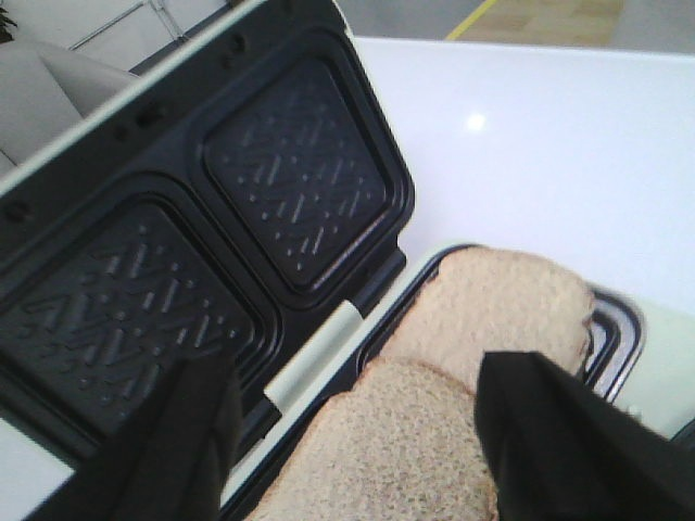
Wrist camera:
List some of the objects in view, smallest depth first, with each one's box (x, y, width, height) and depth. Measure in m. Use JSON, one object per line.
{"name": "bread slice", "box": [248, 358, 248, 163], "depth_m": 0.254}
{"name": "black sandwich maker", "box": [0, 0, 642, 520], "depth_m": 0.275}
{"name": "bread slice", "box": [382, 247, 211, 146], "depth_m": 0.308}

